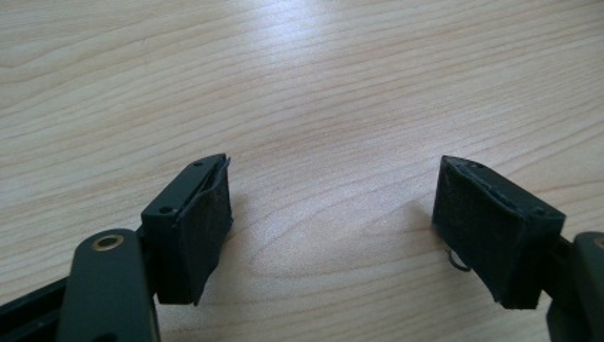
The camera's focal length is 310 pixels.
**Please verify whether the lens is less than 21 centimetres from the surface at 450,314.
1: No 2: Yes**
2

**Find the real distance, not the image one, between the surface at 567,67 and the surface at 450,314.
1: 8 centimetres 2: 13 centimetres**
2

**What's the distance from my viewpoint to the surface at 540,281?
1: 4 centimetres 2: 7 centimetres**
2

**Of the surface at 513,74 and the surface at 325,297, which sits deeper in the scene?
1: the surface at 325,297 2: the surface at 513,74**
2

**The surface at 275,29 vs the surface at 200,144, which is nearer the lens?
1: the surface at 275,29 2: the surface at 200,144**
2

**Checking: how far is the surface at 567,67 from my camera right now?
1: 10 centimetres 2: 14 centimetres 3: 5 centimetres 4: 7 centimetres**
2

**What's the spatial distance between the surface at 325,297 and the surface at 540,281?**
6 centimetres

